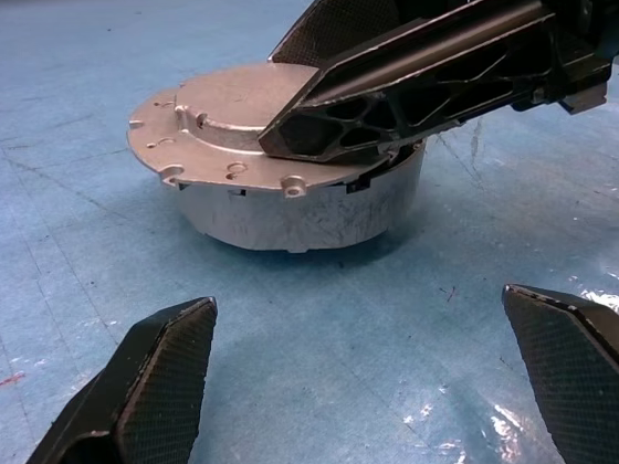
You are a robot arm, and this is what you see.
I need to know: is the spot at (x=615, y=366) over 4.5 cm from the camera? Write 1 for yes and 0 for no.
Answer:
1
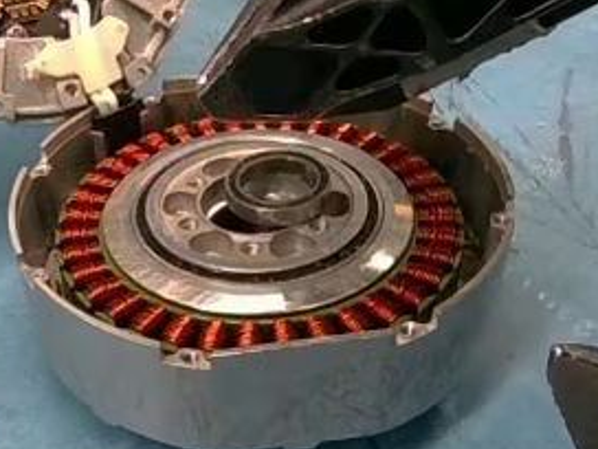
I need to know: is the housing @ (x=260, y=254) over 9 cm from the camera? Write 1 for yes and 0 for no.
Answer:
1
